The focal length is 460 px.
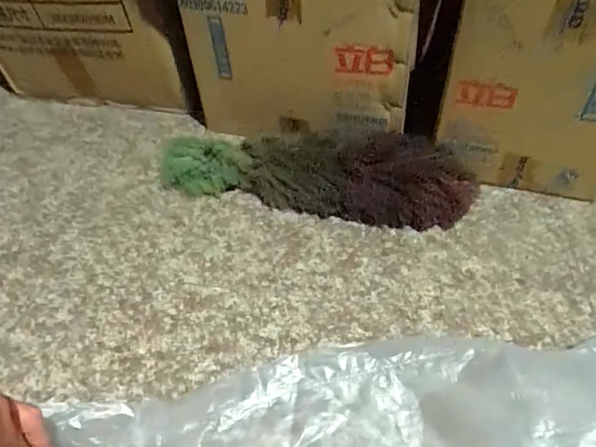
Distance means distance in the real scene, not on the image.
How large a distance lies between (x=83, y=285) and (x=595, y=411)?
1.699 feet

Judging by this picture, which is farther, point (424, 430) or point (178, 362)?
point (178, 362)

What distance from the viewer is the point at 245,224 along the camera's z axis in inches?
23.38

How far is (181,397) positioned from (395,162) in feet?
1.18

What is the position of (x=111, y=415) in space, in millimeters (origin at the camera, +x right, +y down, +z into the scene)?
(-164, 169, 404)

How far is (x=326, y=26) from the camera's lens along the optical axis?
55.3 centimetres

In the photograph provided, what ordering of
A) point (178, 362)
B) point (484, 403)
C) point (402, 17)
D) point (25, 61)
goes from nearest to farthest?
point (484, 403)
point (178, 362)
point (402, 17)
point (25, 61)

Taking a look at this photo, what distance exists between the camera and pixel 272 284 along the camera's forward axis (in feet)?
1.72

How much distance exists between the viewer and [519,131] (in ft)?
1.79

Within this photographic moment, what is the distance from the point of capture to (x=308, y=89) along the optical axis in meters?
0.62

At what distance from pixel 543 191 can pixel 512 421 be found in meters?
0.34

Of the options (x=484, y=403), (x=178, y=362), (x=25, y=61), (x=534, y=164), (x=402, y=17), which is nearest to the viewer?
(x=484, y=403)

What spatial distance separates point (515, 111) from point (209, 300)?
413 mm

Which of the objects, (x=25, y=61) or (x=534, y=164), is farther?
(x=25, y=61)

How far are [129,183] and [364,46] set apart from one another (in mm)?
379

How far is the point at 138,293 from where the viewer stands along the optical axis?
1.727 feet

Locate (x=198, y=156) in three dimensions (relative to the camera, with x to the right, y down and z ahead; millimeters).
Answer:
(-138, -92, 635)

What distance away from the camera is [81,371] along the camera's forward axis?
463 millimetres

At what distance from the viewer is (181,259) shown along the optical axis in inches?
21.92

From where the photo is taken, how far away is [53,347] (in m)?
0.49

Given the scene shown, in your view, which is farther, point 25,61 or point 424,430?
point 25,61

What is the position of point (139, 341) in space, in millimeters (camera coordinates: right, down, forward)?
(-166, 124, 482)

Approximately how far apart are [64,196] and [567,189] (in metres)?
0.68
